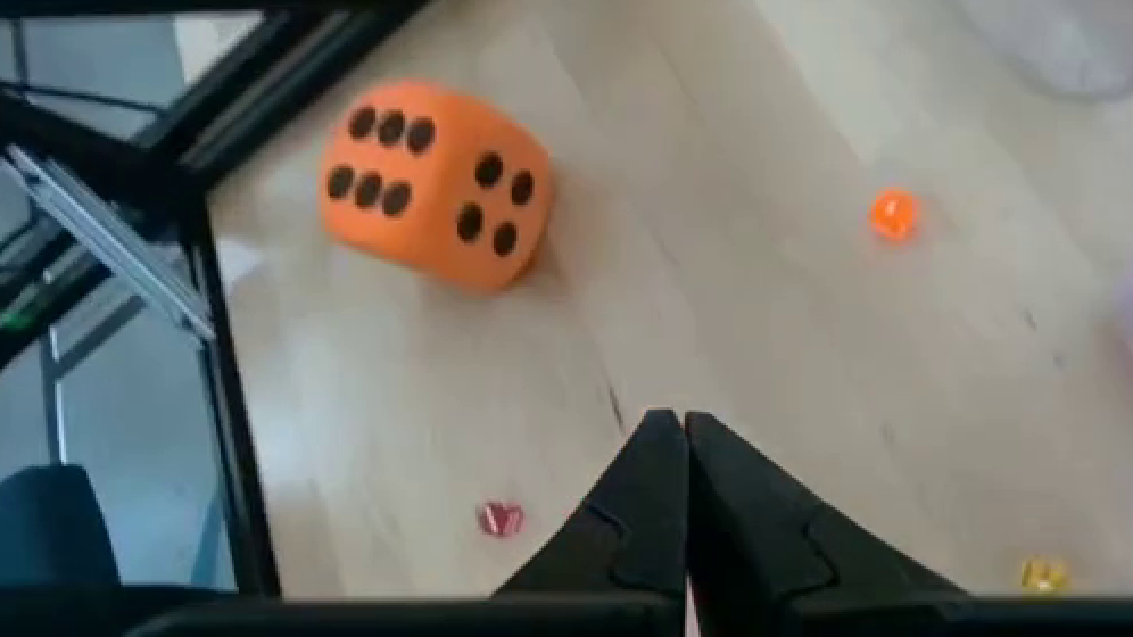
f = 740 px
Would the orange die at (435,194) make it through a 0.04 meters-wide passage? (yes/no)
No
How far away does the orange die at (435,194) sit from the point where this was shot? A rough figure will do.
12 inches
